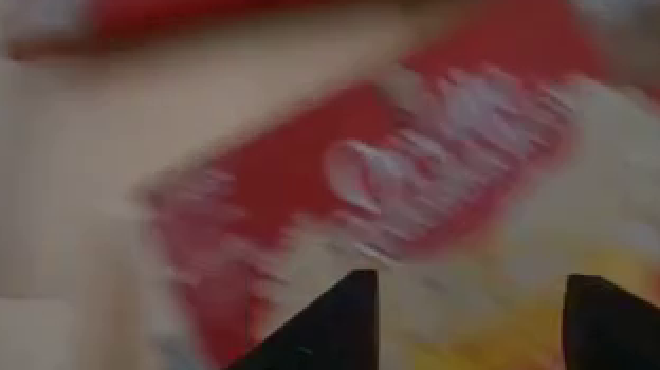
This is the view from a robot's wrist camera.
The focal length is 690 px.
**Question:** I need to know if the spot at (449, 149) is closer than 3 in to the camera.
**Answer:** no

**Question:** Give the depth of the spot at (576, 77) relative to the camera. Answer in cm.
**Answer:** Maybe 18.1 cm.

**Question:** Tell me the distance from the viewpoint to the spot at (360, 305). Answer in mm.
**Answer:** The spot at (360, 305) sits about 90 mm away.

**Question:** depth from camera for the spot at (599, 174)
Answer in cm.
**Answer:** Somewhere near 17.8 cm.

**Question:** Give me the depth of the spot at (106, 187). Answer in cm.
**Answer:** Close to 22.5 cm.

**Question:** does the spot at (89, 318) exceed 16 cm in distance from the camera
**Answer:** yes

